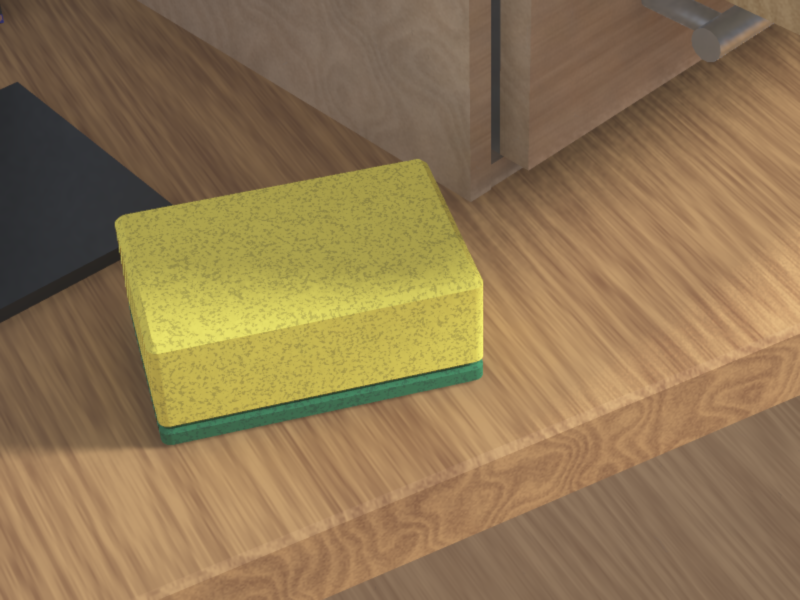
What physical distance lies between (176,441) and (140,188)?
10.9cm

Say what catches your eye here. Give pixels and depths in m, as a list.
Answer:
- sponge (300, 300): 0.478 m

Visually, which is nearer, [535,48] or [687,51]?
[535,48]

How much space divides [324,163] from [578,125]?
0.081 metres

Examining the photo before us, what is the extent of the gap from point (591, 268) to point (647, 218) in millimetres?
29

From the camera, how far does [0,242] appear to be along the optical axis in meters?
0.550

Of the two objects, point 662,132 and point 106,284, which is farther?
point 662,132

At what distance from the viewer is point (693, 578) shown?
4.903 feet

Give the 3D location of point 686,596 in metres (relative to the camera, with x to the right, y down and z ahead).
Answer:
(0.231, 0.239, 1.481)

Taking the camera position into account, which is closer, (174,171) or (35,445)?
(35,445)

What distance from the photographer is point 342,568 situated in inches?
18.97

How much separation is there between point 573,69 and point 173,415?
0.164 metres

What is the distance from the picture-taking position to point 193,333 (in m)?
0.470

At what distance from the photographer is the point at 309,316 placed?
0.475m

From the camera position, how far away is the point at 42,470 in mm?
486

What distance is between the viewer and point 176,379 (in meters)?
0.475

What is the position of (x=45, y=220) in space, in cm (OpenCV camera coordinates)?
(-10.8, -2.4, 55.7)

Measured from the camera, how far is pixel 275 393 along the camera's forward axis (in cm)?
48.8
